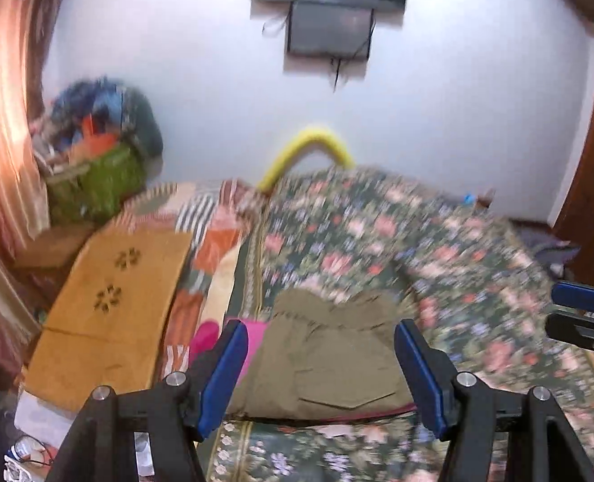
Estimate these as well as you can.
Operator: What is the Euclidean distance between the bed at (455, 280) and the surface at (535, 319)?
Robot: 7.7 in.
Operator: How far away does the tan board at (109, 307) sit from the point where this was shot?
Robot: 18.5 in.
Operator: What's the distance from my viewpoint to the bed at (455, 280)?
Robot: 16.7 in.
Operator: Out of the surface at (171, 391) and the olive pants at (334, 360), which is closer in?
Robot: The surface at (171, 391).
